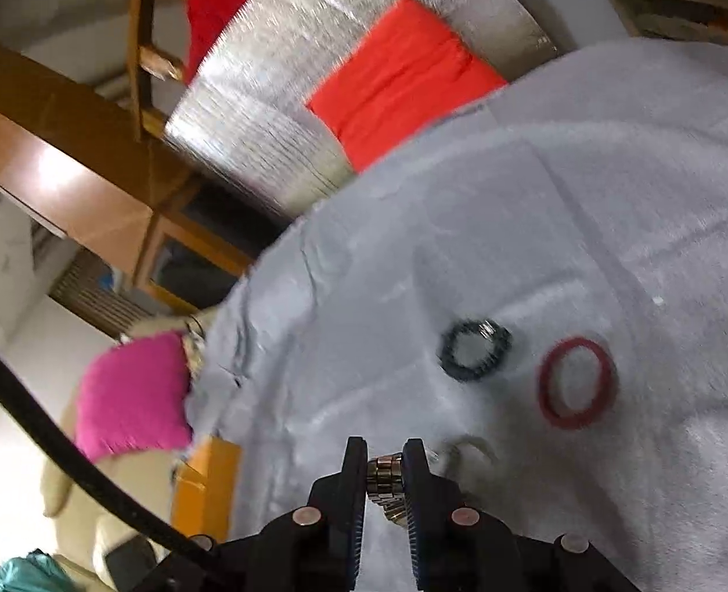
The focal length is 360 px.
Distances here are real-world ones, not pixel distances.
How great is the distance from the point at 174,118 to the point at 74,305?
13.965ft

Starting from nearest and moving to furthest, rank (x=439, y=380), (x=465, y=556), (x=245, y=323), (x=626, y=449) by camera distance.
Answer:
(x=465, y=556) → (x=626, y=449) → (x=439, y=380) → (x=245, y=323)

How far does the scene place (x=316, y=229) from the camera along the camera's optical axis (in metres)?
0.699

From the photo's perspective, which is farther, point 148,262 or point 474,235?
point 148,262

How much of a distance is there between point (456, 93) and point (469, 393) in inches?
25.01

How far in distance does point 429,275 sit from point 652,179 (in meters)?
0.238

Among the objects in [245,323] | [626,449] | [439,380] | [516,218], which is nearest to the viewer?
[626,449]

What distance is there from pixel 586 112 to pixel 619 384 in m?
0.298

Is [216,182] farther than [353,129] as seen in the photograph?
Yes

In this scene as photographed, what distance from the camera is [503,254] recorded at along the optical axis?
0.291 metres

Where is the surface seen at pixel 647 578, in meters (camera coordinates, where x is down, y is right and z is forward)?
(0.115, 0.123, 0.078)

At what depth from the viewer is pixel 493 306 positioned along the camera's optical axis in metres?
0.264

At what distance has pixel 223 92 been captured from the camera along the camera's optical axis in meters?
0.866

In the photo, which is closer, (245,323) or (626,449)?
(626,449)

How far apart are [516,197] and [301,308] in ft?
1.474

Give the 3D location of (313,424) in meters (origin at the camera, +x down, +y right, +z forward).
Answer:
(0.149, -0.060, 0.396)

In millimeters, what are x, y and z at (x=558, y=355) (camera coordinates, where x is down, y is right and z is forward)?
(33, 119, 194)

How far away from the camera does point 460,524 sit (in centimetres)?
6.4

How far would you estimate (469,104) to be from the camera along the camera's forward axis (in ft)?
1.925

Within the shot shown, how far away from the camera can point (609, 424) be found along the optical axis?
0.144 meters

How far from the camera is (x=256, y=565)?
0.050 meters

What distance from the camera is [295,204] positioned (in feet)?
3.804

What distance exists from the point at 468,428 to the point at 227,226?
1.072m
